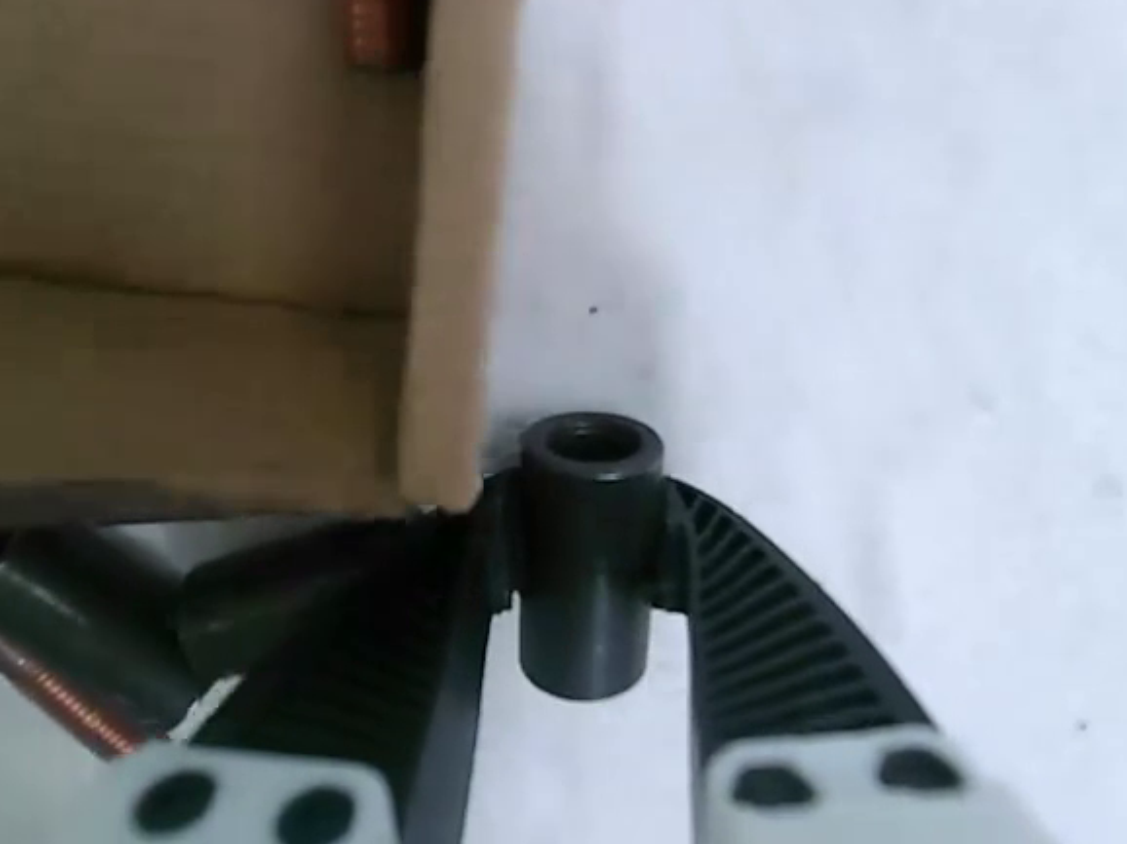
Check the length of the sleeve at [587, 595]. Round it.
4 cm
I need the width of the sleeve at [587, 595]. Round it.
2 cm
